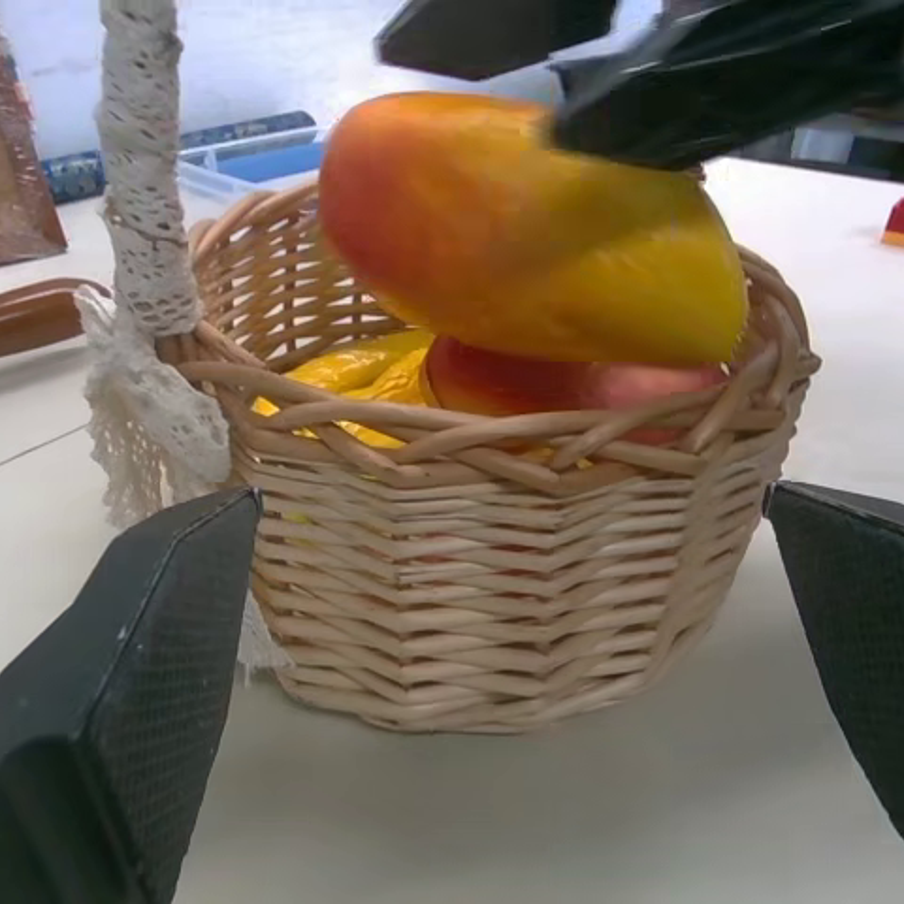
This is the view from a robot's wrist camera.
narrower than 7 cm, the mango at (507, 243)?
Answer:
yes
Quick question, how long is the mango at (507, 243) in cm?
Answer:
9.8
